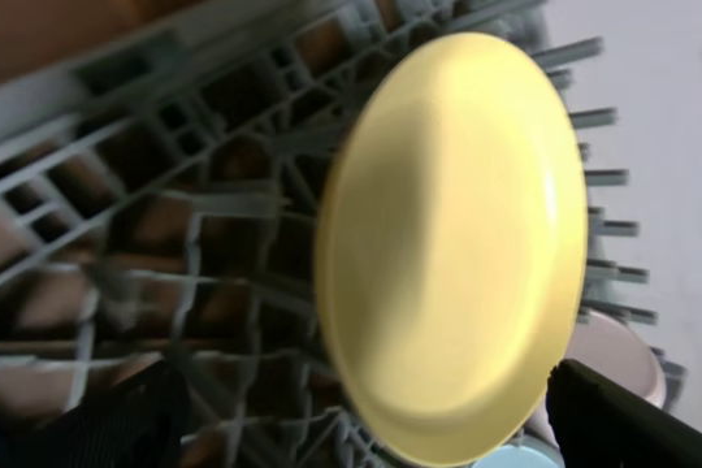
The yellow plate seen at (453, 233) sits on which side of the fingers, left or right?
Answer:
right
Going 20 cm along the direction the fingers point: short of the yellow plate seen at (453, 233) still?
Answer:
no
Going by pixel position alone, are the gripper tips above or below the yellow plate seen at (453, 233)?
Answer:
below
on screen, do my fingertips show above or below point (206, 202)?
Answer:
below
